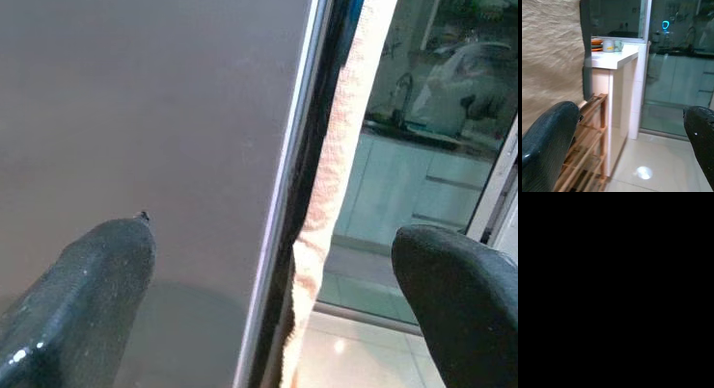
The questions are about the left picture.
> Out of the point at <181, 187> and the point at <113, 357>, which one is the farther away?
point at <181, 187>
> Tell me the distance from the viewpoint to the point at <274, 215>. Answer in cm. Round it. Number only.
27
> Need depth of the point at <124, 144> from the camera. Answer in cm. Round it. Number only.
26
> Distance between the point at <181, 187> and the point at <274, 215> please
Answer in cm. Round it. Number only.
7
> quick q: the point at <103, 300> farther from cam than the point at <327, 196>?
no
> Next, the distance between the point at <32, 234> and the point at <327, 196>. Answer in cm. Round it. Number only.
23
